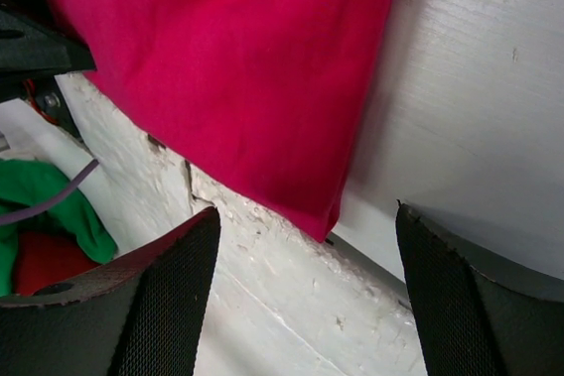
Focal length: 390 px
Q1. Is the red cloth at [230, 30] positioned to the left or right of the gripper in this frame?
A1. left

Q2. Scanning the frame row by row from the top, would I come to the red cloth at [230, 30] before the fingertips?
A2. yes

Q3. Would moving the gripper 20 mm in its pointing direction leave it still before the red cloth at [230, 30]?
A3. yes

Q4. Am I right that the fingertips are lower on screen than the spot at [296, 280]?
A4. no

